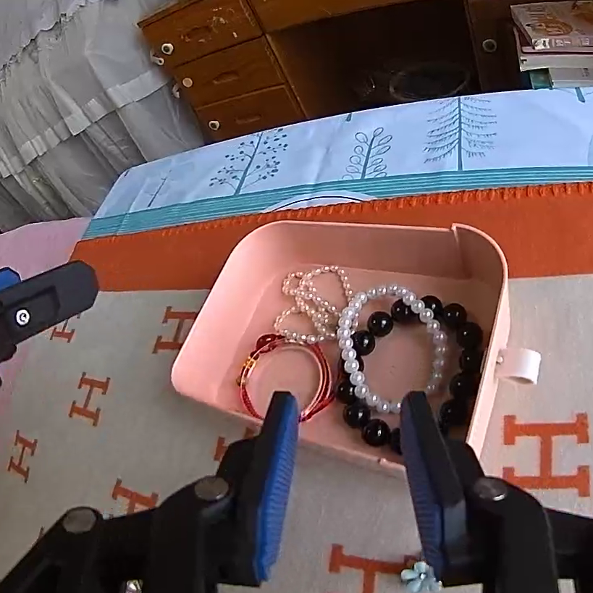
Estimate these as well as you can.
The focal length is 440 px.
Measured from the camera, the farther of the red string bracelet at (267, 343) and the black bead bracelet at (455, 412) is the red string bracelet.
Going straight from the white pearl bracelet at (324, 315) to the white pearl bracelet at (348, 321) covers 31 millimetres.
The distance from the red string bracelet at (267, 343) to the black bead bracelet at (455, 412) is 127 millimetres.
